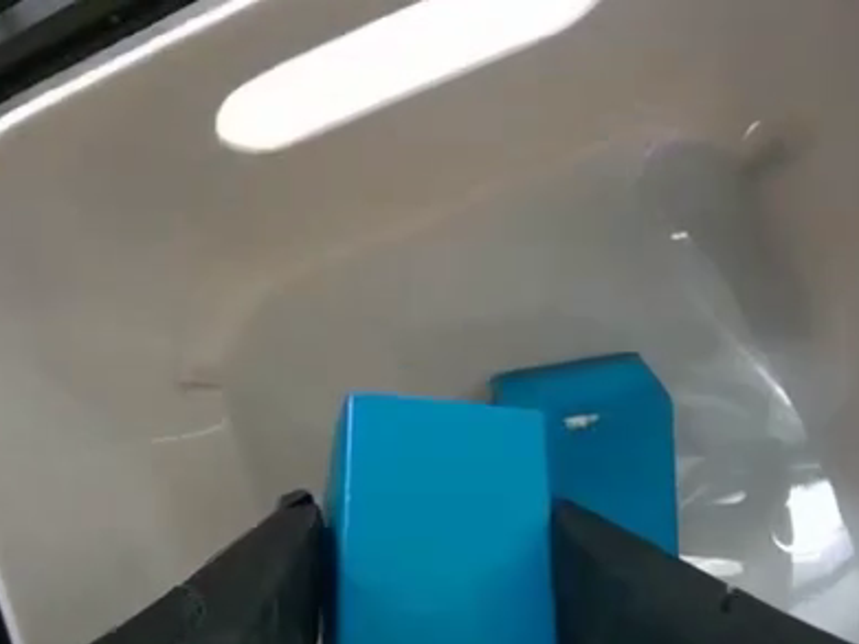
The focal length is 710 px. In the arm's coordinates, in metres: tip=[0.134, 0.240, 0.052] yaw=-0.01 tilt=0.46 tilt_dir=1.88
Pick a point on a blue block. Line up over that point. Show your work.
Blue block: pixel (444, 539)
Going straight down, the gripper lands at: (434, 525)
Gap right in the image ≈ 0.002 m
Gap up in the image ≈ -0.001 m
Image right, in the arm's axes = (cos(yaw), sin(yaw)) = (cos(-0.01), sin(-0.01)) = (1.000, -0.010)
Image up, in the arm's axes = (-sin(yaw), cos(yaw)) = (0.010, 1.000)
Move = gap right × image right + gap up × image up = 0.002 × (1.000, -0.010) + (-0.001) × (0.010, 1.000) = (0.002, -0.001) m
Target = tip + move = (0.134, 0.240) + (0.002, -0.001) = (0.136, 0.239) m
Distance to move = √(0.002² + (-0.001)²) = 0.002 m
Lined up to begin with (within 0.02 m)? 0.002 < 0.02, so yes
